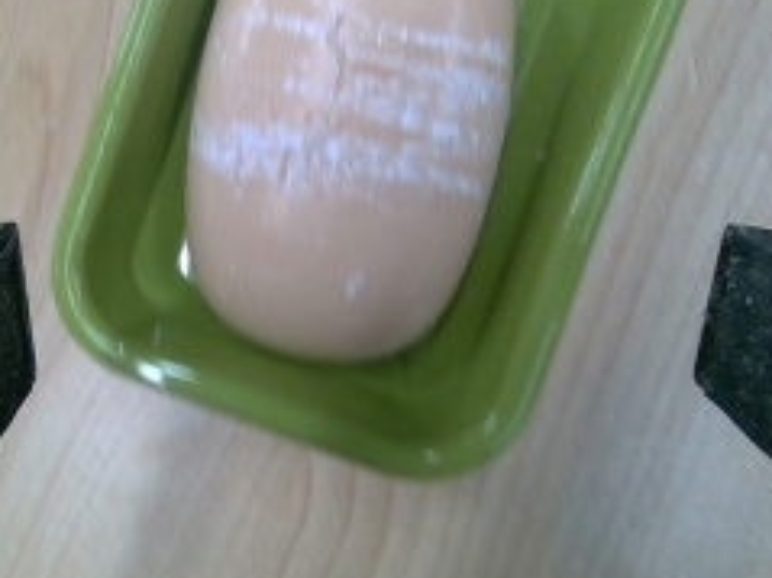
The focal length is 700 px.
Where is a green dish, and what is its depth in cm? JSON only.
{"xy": [124, 253], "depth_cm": 14.3}
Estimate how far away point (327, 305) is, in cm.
12.7
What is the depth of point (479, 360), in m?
0.135
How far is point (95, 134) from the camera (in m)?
0.128
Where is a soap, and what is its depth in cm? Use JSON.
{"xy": [350, 127], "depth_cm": 12.1}
